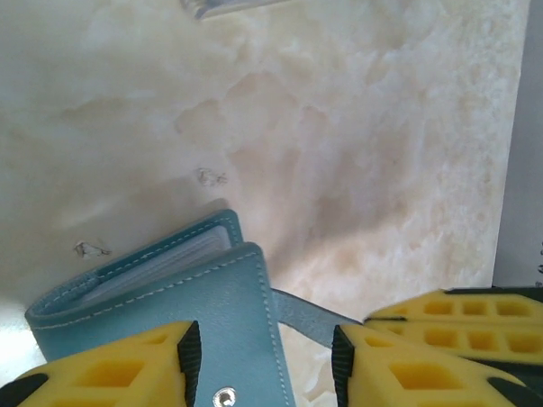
What distance separates point (232,340) from the camera?
Answer:
122 mm
In this picture, how far from the camera is point (476,48)?
Answer:
320 mm
What distance is point (318,147) from the camera at?
Answer:
190 mm
How far is point (447,110) from where the picture was taken?
Answer:
297 mm
Depth reading at point (203,271)?
Answer:
111 mm
Estimate the distance between the camera and point (160,270).
Answer:
125 mm
Tell me the distance between the camera and point (459,339).
Answer:
118 mm
Please compute the straight-line distance between point (459,339) and point (476,48).
Answer:
299 mm
